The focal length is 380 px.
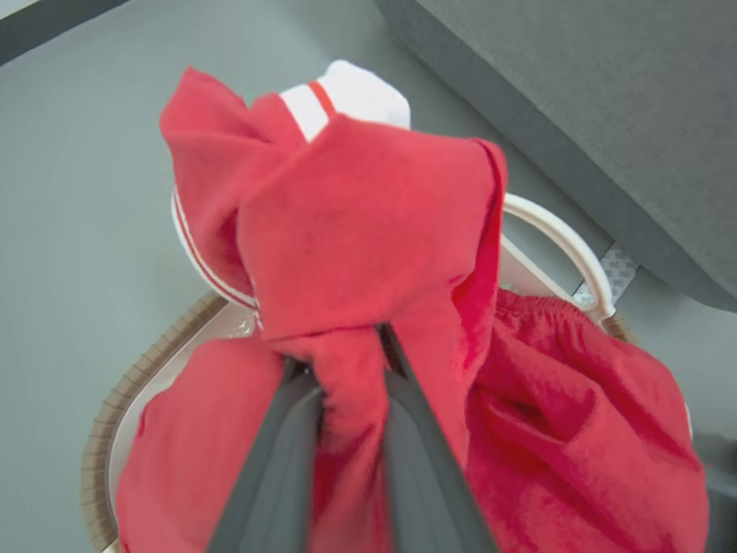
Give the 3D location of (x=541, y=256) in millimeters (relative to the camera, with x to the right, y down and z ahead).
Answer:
(195, -22, 437)

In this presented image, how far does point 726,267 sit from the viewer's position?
317mm

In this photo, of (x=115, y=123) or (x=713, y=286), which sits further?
(x=115, y=123)

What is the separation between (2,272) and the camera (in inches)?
12.45

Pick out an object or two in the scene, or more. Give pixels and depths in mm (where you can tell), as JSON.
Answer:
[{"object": "seat", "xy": [616, 93], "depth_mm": 290}, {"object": "red clothing", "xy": [369, 231]}, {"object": "basket", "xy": [101, 438], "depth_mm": 176}]

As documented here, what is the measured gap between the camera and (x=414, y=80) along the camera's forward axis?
0.48 metres

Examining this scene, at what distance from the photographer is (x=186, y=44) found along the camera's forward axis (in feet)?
1.43

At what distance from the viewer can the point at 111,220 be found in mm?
354

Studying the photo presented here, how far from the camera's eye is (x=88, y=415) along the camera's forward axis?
11.65 inches

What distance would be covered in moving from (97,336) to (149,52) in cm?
33.8

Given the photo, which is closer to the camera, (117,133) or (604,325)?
(604,325)

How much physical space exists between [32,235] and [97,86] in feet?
0.61

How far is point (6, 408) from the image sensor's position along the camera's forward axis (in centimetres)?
28.3

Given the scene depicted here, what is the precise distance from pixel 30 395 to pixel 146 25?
43.5 cm

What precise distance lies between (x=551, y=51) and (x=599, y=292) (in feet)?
0.66

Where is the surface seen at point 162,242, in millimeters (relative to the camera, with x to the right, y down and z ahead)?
(-206, -34, 358)

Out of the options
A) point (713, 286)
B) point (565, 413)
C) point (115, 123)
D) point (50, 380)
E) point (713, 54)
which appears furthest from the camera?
point (115, 123)

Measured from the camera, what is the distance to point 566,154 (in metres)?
0.35
